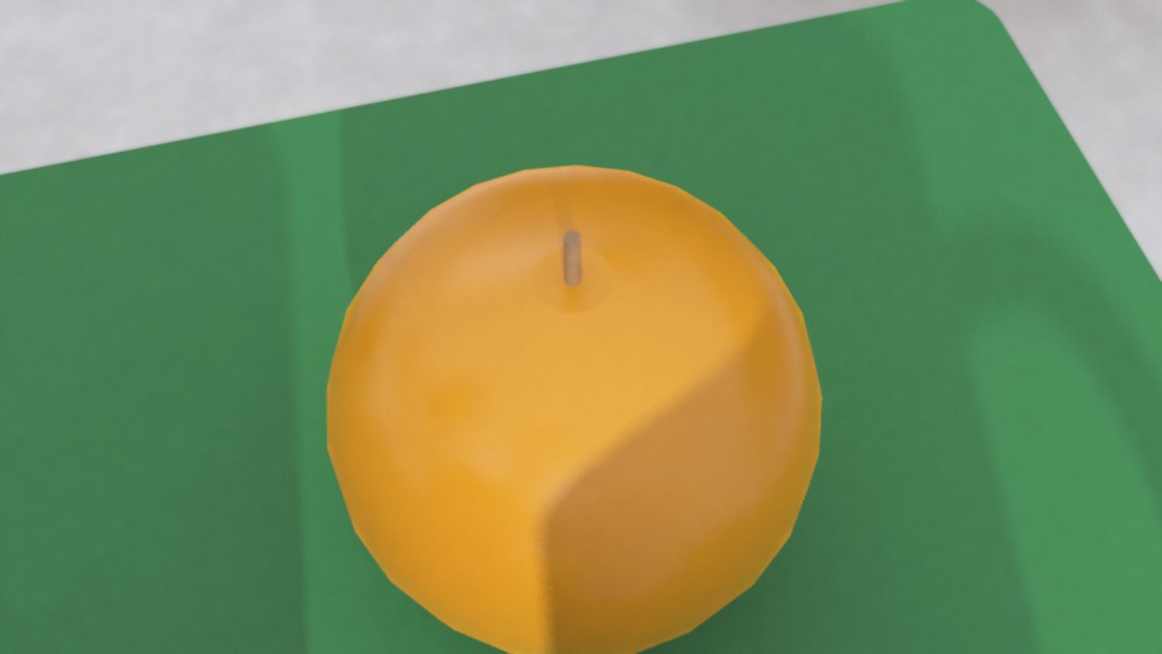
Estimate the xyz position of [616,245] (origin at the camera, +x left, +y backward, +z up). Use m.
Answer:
(-0.005, -0.201, 0.012)

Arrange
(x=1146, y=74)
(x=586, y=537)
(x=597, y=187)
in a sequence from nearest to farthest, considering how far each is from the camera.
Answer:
(x=586, y=537) < (x=597, y=187) < (x=1146, y=74)

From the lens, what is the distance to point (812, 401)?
21.2 cm

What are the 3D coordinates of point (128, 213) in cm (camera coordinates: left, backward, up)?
(10.2, -30.1, 2.6)

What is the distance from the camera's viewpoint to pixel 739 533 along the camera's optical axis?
200mm

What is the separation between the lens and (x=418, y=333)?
19.8 cm

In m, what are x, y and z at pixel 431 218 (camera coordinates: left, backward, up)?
(0.024, -0.217, 0.018)

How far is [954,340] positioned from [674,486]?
0.114 meters

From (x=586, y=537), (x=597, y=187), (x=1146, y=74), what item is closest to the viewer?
(x=586, y=537)

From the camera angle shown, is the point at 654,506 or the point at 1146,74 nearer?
the point at 654,506

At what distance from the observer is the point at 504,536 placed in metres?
0.192

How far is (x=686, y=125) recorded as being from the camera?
315 mm

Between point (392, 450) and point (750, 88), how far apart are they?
161mm

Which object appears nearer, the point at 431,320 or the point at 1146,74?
the point at 431,320

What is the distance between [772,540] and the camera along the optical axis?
0.209 m

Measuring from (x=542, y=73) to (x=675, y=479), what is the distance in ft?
0.521

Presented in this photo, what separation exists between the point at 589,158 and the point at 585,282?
0.118 metres

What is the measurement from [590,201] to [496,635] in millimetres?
69

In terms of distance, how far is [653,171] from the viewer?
0.307 metres

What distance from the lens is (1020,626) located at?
247 mm

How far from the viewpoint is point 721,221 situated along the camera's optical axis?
0.218 metres

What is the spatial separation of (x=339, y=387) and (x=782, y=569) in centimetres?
9.5
